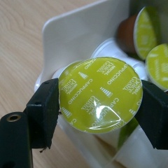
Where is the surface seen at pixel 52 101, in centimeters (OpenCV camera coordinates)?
(-1.7, 0.9, 8.1)

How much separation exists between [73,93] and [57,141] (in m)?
0.101

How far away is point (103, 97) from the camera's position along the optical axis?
85 mm

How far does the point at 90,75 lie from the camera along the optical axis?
9.1 cm

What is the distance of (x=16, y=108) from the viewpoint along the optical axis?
18.5 cm

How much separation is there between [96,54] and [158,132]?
0.382 ft

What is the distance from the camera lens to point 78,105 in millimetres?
87

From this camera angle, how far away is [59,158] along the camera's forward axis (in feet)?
0.525

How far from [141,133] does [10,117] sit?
0.259ft

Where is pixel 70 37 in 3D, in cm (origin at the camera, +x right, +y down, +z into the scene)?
(-1.2, -4.2, 13.6)

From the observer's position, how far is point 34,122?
7.0 centimetres

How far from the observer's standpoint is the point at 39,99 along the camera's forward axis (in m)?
0.072

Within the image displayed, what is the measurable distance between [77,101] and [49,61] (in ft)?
0.210

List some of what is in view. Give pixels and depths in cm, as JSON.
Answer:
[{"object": "pod", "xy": [101, 94], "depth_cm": 8.6}]

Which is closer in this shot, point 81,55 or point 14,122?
point 14,122

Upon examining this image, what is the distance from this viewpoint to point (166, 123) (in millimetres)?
71

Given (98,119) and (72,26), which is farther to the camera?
(72,26)

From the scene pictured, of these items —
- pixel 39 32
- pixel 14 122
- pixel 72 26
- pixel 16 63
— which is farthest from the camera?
pixel 39 32
